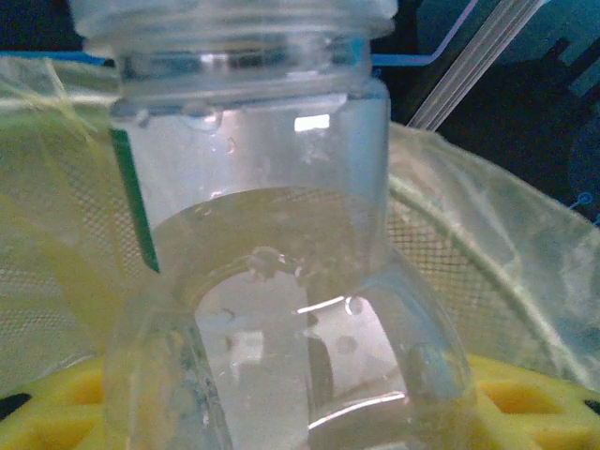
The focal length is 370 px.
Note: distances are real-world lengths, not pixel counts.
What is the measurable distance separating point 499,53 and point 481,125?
0.370 feet

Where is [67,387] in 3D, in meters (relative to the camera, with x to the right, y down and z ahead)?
(-0.040, 0.028, 0.062)

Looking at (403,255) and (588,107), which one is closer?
(403,255)

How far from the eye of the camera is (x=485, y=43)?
1.846 ft

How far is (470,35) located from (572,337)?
56.9 centimetres

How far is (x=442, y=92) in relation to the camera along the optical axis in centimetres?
63.4

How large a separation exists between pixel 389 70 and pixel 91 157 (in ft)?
1.645

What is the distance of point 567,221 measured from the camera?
0.125m

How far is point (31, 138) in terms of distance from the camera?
10.7cm

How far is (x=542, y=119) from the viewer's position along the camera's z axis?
549 mm

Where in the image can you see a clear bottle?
(272, 281)

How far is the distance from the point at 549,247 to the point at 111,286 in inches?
7.76

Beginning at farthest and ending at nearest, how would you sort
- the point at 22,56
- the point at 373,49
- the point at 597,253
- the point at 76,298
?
the point at 373,49 → the point at 22,56 → the point at 76,298 → the point at 597,253

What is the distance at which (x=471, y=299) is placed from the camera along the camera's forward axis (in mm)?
144

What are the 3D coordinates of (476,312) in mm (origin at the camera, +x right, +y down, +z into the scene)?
(70, 35, 144)

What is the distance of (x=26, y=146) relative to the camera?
10.7 centimetres

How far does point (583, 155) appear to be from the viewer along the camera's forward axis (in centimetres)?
51.9

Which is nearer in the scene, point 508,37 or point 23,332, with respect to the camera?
point 23,332
